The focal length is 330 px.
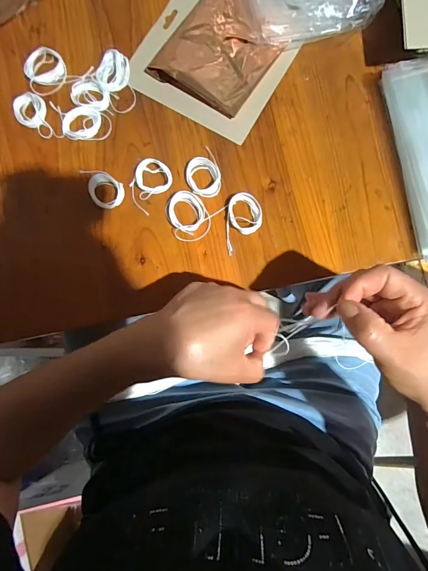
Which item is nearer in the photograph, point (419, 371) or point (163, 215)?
point (419, 371)

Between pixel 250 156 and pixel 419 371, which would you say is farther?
pixel 250 156

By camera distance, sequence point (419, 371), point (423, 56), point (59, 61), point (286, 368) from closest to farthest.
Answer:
point (419, 371) < point (423, 56) < point (59, 61) < point (286, 368)

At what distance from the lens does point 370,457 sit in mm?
446

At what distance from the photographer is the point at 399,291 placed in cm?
23.5

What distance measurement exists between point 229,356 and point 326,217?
7.51 inches

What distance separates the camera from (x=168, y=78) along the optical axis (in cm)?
36.3

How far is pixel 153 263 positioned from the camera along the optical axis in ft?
1.15

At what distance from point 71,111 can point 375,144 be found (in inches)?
13.28

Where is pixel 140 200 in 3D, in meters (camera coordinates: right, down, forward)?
(-0.080, -0.092, 0.356)

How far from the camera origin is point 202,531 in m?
0.23

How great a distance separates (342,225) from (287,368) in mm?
252

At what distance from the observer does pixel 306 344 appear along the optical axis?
500mm

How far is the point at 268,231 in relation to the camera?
0.35 metres

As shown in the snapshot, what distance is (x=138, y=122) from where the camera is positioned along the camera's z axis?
0.37 metres

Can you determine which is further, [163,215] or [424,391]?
[163,215]

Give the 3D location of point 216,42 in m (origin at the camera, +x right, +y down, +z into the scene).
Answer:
(0.003, -0.270, 0.363)

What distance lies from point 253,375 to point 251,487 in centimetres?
9.5

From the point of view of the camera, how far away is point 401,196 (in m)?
0.34

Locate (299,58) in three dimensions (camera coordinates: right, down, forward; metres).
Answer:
(0.097, -0.257, 0.370)

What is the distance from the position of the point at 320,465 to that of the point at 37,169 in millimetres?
439

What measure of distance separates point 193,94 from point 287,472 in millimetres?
399

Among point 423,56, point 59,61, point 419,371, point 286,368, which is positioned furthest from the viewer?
point 286,368
